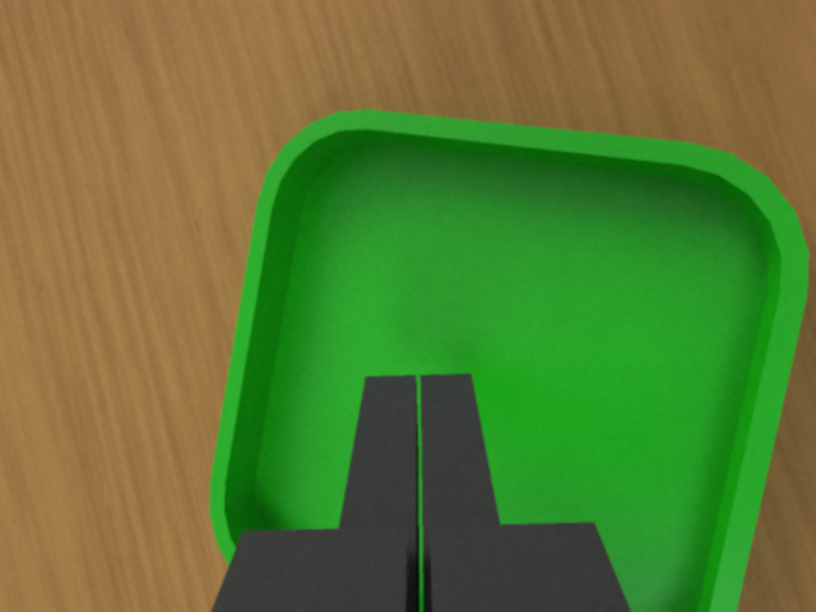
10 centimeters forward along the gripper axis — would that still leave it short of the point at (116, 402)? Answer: no
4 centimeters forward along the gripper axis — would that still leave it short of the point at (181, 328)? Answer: yes
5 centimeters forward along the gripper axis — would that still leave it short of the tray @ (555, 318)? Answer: no
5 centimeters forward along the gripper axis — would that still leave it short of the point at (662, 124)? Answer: no
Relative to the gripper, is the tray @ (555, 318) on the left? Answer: no
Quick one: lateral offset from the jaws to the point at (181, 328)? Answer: left by 0.072 meters
